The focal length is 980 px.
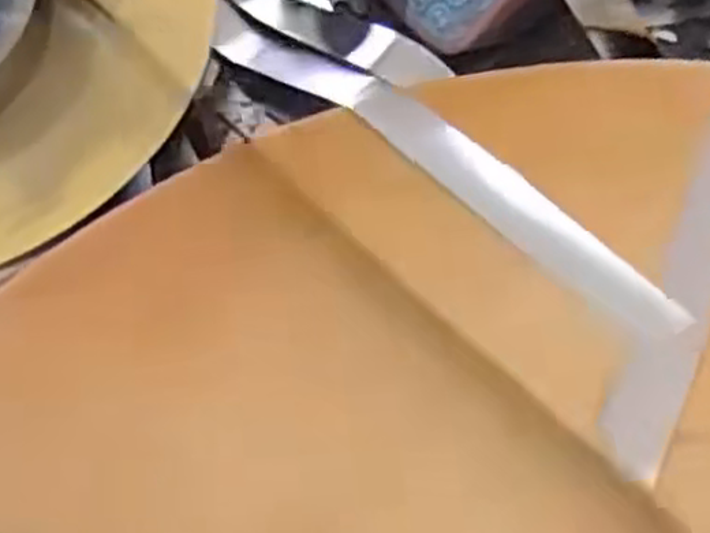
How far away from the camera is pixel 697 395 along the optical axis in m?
0.454

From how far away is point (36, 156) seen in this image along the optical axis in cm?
50.9

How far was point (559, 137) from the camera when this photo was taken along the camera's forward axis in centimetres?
51.6

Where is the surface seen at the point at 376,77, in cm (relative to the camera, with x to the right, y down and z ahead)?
(1.2, -10.7, 54.4)

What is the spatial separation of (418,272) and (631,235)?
11.5 cm

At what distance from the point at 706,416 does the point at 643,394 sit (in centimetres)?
3.4

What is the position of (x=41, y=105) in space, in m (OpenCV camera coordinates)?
(-0.168, -0.087, 0.523)

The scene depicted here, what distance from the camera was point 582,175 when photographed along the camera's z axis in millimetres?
503

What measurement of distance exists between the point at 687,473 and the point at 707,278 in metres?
0.097

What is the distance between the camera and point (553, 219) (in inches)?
18.92

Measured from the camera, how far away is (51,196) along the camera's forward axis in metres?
0.499

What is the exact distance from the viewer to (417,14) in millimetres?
569

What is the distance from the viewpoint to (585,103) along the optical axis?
0.516 m

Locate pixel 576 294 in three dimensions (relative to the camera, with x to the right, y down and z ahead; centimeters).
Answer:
(10.4, 1.2, 46.2)

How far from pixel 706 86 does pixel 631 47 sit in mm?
64

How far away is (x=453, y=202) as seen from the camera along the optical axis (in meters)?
0.484
